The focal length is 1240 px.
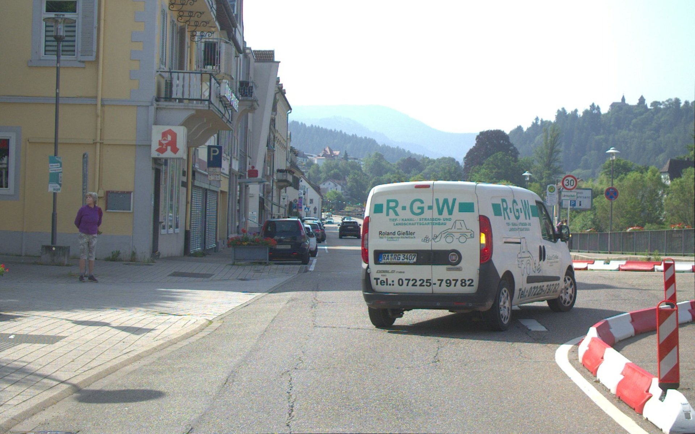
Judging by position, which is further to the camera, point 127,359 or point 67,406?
point 127,359

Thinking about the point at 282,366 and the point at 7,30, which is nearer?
the point at 282,366

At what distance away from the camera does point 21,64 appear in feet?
104

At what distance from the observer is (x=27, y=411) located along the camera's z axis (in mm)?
9226

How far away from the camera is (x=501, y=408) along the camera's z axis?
9.51m

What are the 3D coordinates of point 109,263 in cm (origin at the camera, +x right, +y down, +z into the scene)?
(-546, 117, 2877)

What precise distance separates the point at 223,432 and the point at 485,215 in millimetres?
6811

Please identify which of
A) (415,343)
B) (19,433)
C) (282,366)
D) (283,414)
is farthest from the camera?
(415,343)

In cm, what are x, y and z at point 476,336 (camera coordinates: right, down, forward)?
(154, 144, 1447)

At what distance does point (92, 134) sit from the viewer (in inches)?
1243

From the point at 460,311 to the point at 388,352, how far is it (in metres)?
1.96

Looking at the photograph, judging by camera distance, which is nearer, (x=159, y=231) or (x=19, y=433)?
(x=19, y=433)

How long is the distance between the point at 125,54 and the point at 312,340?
62.1ft

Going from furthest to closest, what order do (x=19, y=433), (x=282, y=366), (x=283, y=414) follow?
1. (x=282, y=366)
2. (x=283, y=414)
3. (x=19, y=433)

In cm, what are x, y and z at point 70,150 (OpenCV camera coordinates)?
(-699, -157, 3158)

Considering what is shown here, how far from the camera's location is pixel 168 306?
19.4 m

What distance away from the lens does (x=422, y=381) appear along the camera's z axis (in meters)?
11.0

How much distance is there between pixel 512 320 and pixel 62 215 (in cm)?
1903

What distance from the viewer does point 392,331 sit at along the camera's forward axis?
49.7 feet

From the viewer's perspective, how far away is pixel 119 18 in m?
31.5

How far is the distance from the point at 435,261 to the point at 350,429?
644cm

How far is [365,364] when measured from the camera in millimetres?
12056

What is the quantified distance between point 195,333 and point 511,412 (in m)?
6.41
